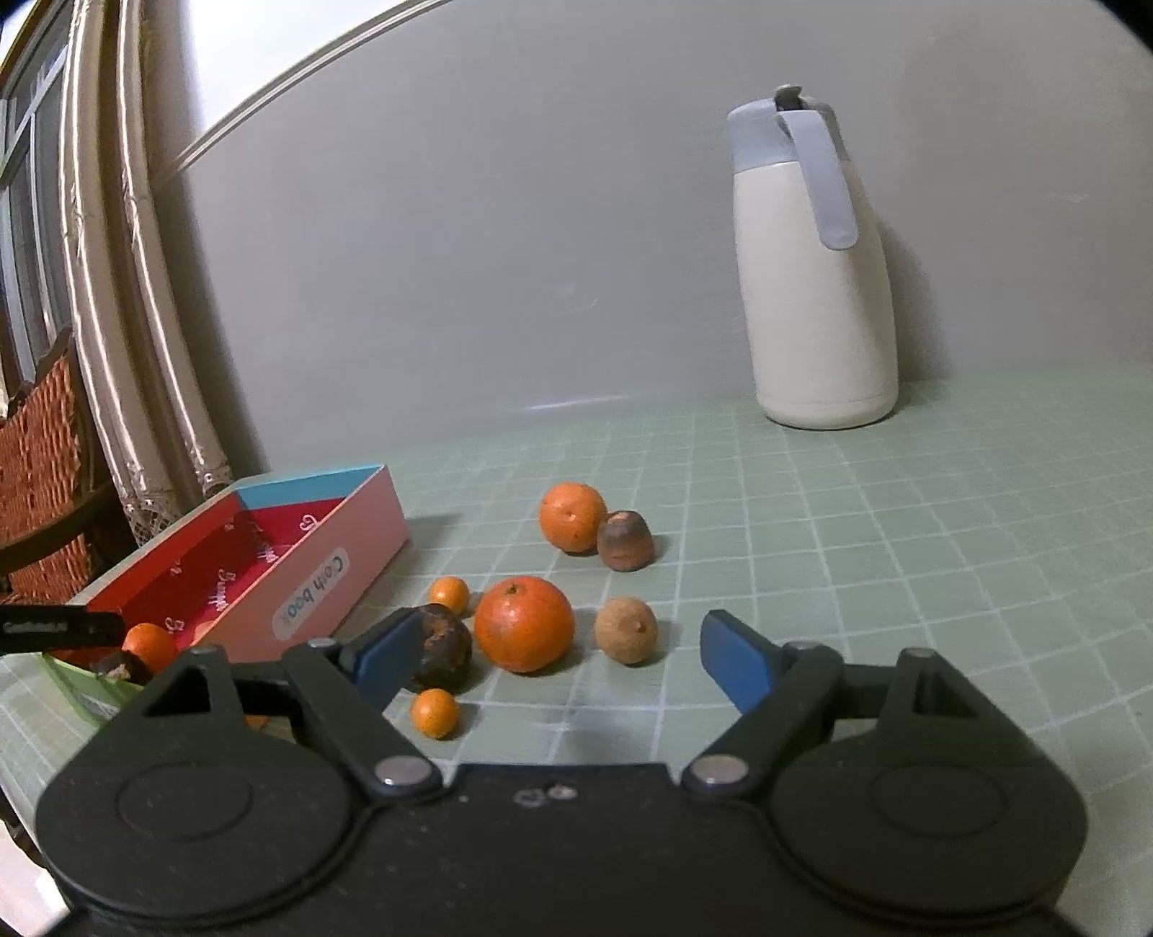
Operator: which one is shorter in length in real life, the white jug or the large orange at pixel column 526, row 625?
A. the large orange B. the white jug
Robot: A. the large orange
Operator: Does the dark brown fruit at pixel column 626, row 548 measure more than 0.06 m in width?
A. Yes B. No
Robot: B. No
Operator: Horizontally in the photo, is the path from the large orange at pixel column 526, row 625 to the box at pixel column 297, row 571 to the right or to the left?
A. right B. left
Robot: B. left
Operator: Looking at this image, is the white jug placed to the right or the left of the large orange at pixel column 526, row 625?
A. right B. left
Robot: A. right
